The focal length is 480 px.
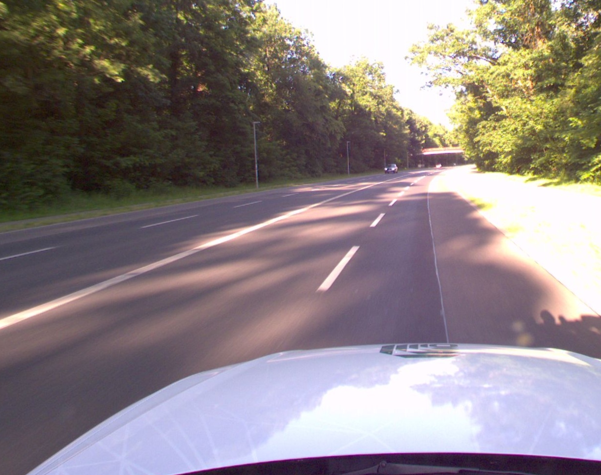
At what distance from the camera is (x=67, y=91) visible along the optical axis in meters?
22.8

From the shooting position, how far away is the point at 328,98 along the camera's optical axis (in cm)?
6263

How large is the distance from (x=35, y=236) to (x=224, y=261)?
258 inches

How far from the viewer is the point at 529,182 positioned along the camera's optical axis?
1168 inches

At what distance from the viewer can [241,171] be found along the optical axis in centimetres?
4324

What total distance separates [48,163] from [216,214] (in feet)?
33.2

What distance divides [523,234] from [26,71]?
20.0 m

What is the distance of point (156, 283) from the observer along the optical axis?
7135mm

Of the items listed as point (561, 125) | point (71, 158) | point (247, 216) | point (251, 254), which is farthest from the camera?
point (561, 125)

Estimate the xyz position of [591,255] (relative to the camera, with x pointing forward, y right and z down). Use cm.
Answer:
(673, 450, 34)

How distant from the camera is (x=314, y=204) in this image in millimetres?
19414

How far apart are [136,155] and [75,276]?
23.1 m

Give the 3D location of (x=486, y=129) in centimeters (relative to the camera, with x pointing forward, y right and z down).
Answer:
(4673, 1961, -1100)

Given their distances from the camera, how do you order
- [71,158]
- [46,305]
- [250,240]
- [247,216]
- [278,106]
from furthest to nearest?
[278,106] → [71,158] → [247,216] → [250,240] → [46,305]

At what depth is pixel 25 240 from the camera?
12178 millimetres

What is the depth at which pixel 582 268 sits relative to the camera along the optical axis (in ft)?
20.4

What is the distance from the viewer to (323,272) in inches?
277

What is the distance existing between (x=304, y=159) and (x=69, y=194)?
35886mm

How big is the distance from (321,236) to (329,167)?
61972 millimetres

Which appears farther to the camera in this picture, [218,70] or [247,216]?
[218,70]

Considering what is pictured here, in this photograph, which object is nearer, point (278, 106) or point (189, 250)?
point (189, 250)

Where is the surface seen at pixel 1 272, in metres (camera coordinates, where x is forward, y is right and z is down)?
(8.51, -4.28, 0.42)

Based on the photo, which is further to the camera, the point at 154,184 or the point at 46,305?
the point at 154,184
